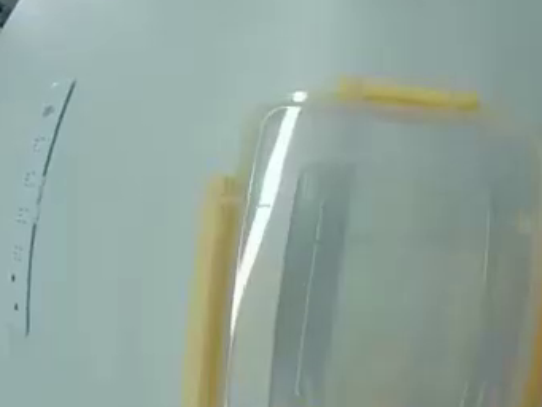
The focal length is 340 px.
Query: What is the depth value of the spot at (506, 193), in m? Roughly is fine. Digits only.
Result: 0.17
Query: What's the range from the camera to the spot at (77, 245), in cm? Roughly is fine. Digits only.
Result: 27
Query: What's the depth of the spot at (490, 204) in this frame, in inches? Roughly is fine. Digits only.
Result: 7
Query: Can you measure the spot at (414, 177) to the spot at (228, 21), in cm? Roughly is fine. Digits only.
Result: 21
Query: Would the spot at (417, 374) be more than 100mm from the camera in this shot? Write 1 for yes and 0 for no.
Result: 1
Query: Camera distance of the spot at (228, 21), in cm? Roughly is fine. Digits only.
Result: 27
